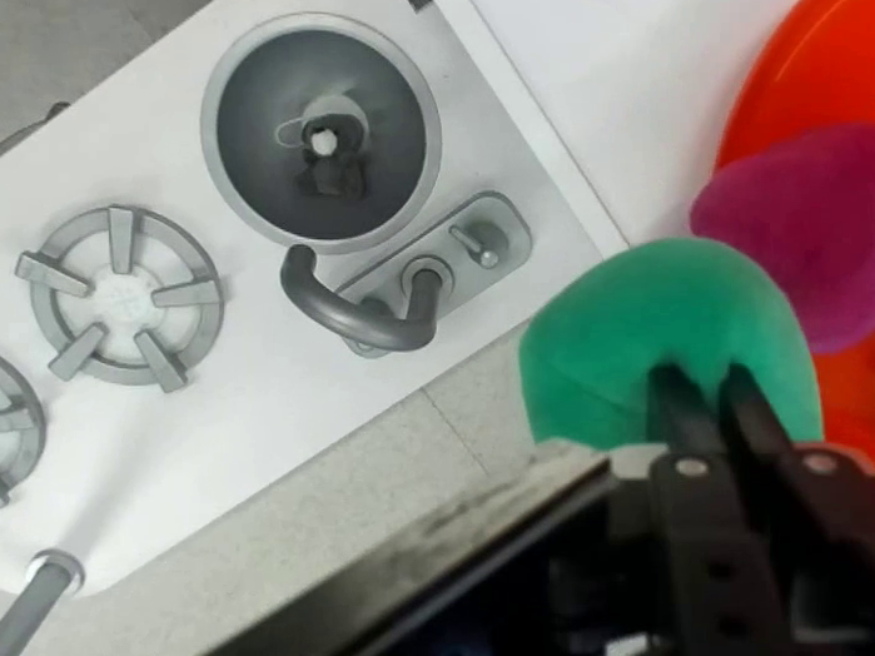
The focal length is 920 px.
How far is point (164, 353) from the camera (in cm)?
65.6
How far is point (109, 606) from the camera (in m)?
1.23
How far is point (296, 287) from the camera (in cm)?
51.6
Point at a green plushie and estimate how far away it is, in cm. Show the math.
Location: (680, 303)
Edge pixels: (519, 349), (804, 337)
Apparent size = √((804 - 519)² + (349 - 337)²) = 285 px
True size ≈ 5.5 cm
Depth = focal length · true size / apparent size = 920 · 5.5 / 285 = 17.8 cm
